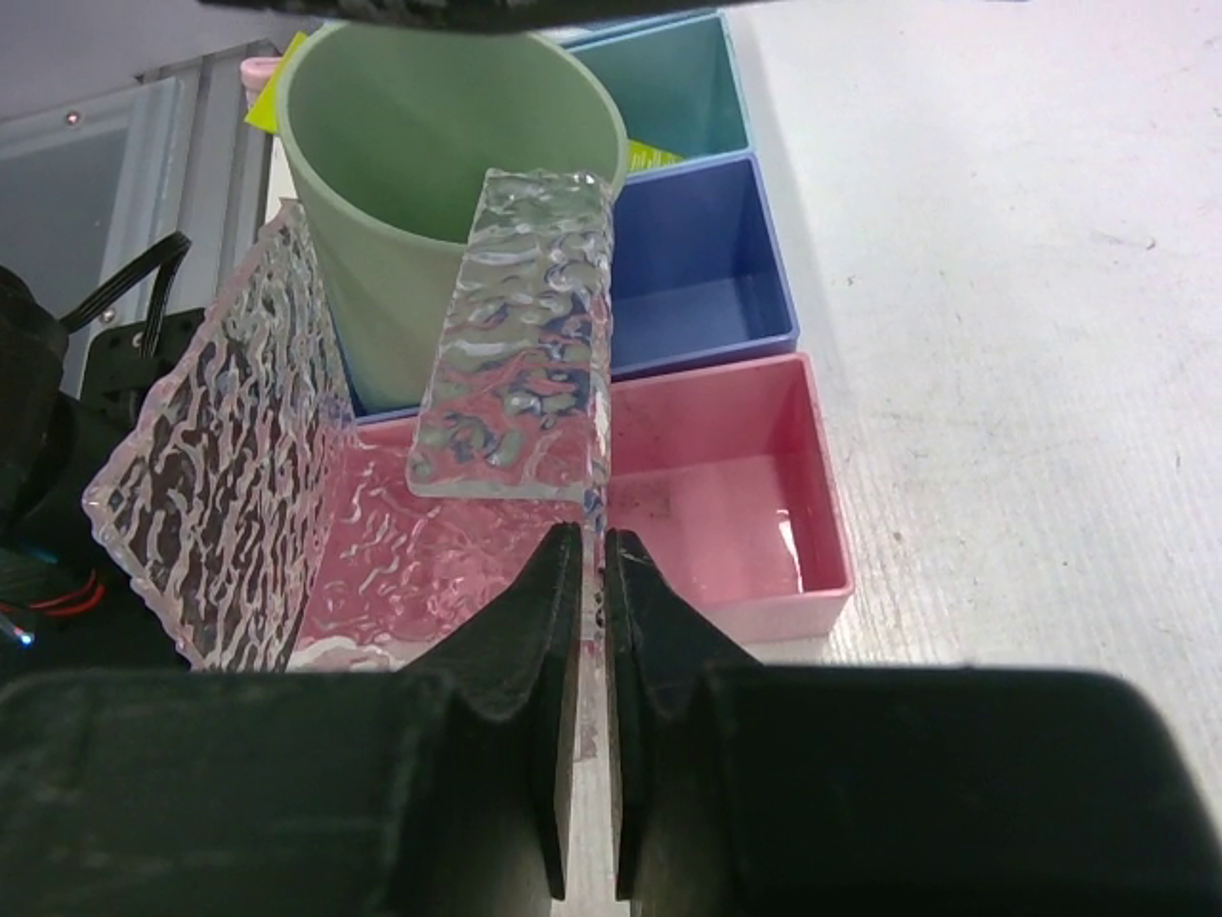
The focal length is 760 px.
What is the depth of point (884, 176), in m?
0.330
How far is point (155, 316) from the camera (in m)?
0.361
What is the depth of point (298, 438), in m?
0.188
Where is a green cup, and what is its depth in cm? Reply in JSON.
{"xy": [396, 119], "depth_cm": 20.9}
